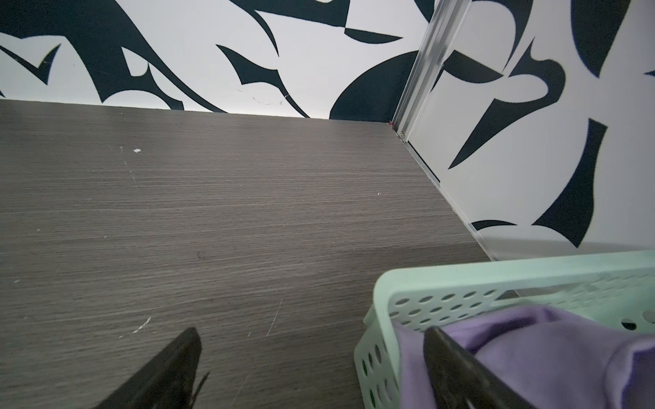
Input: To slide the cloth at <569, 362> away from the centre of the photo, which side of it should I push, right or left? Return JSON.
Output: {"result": "left"}
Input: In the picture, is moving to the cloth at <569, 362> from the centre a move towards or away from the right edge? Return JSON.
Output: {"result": "towards"}
